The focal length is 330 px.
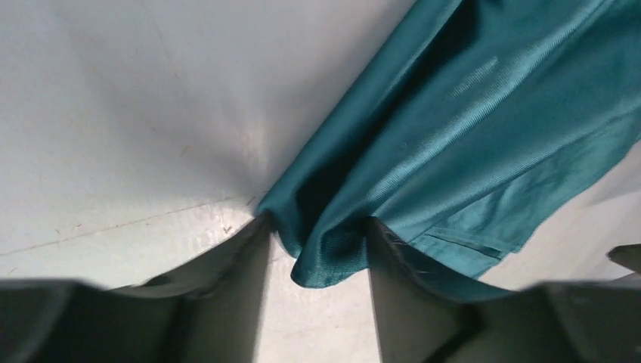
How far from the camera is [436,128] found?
12.9cm

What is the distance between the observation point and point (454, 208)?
0.171 m

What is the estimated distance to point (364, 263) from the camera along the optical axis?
161 millimetres

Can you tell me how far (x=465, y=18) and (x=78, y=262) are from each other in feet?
0.600

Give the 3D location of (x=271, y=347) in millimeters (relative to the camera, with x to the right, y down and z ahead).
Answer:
(-37, 122, 239)

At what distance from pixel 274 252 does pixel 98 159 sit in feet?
0.307

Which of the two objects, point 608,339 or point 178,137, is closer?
point 608,339

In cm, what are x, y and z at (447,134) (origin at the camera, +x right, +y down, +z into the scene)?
(5.0, -1.9, 13.0)

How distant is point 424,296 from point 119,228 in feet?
0.400

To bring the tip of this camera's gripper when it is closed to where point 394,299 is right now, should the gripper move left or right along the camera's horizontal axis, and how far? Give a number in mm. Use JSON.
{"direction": "right", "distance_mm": 22}

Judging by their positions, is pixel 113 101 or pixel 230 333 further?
pixel 113 101

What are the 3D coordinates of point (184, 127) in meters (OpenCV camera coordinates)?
(-0.049, -0.020, 0.115)

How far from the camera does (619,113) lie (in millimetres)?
170

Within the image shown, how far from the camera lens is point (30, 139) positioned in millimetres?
99

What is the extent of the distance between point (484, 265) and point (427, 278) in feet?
0.752

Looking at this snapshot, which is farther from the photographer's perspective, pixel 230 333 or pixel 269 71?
pixel 269 71

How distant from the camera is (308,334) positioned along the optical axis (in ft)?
0.815

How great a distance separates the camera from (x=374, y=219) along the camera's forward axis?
0.135 metres

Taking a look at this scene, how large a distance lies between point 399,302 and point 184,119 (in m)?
0.091

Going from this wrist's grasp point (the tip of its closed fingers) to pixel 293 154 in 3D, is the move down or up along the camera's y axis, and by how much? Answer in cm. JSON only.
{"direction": "up", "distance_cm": 3.0}

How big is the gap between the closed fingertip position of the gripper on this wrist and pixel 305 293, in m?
0.082

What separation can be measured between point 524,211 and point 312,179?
0.627 ft

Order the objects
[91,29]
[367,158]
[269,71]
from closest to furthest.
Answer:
[91,29]
[269,71]
[367,158]

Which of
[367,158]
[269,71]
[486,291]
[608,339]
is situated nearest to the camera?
[608,339]

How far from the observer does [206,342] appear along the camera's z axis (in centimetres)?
6.4

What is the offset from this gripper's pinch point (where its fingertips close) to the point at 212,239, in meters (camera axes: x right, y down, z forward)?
(-0.050, 0.009, 0.003)

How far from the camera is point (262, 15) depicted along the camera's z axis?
0.102 meters
